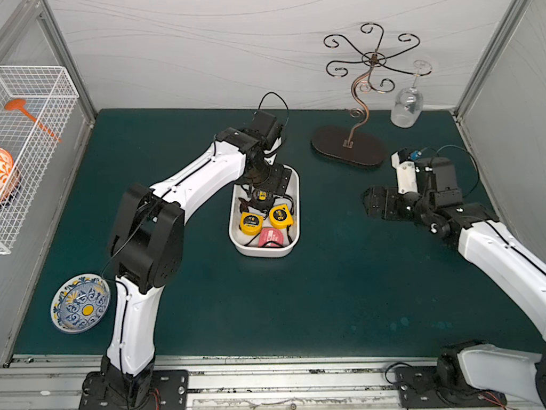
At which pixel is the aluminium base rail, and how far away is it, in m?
(424, 381), 0.759 m
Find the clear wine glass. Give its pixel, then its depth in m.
(408, 104), 0.966 m
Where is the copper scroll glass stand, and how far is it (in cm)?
(334, 143), 113.6 cm
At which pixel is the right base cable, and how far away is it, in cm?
(393, 363), 76.0 cm
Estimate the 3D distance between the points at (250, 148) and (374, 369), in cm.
52.0
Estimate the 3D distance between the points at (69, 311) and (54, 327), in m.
0.055
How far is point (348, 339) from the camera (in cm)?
82.3
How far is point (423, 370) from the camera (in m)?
0.769
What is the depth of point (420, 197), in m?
0.731
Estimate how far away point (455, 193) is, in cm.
66.5
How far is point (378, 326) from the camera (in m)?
0.834
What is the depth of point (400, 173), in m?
0.791
